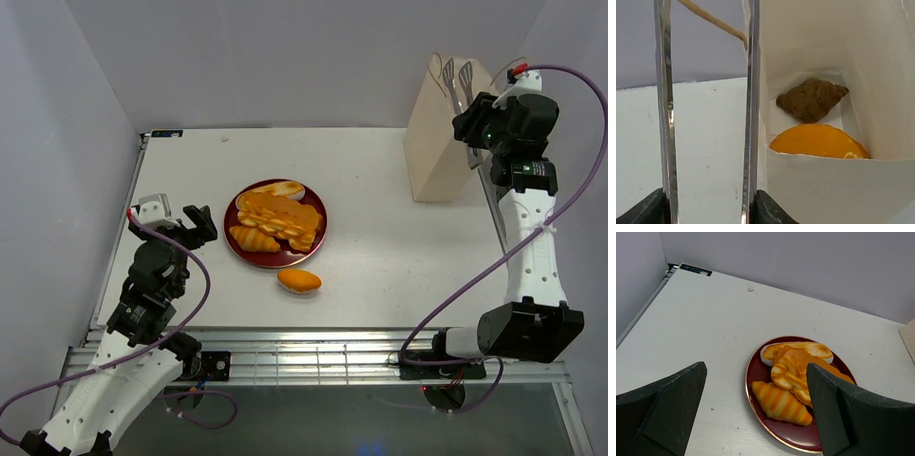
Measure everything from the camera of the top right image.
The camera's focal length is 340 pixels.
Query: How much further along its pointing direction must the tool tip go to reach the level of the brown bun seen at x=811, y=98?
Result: 31.6 centimetres.
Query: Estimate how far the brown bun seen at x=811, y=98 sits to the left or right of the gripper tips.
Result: Right by 13.8 centimetres.
